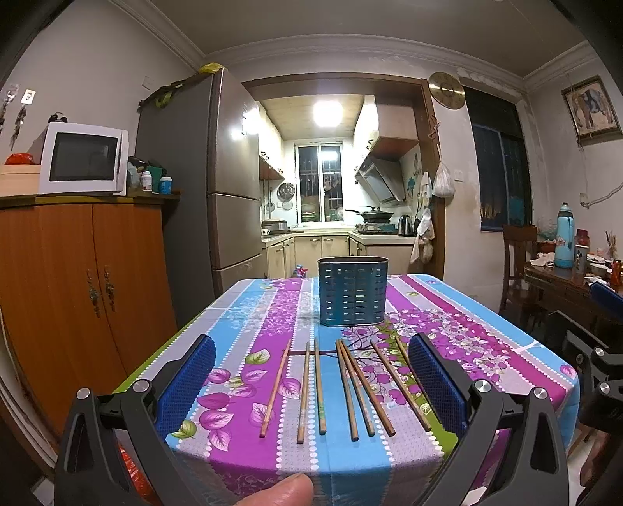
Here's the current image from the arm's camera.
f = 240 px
Estimate depth: the tall fridge @ (218, 194). Roughly is fine. 39 inches
Estimate depth: the striped floral cloth @ (467, 334). Roughly is fine. 16 inches
Estimate depth: the empty blue perforated utensil holder @ (352, 291). Roughly is fine. 19 inches
Estimate depth: the point at (161, 130). Roughly is fine. 38 inches
Estimate depth: the point at (366, 137). Roughly is fine. 89 inches
Estimate depth: the point at (480, 153). Roughly is fine. 58 inches
What is the Euclidean distance between the point at (207, 290) and the empty blue perforated utensil holder @ (352, 291)? Roughly is fine. 32 inches
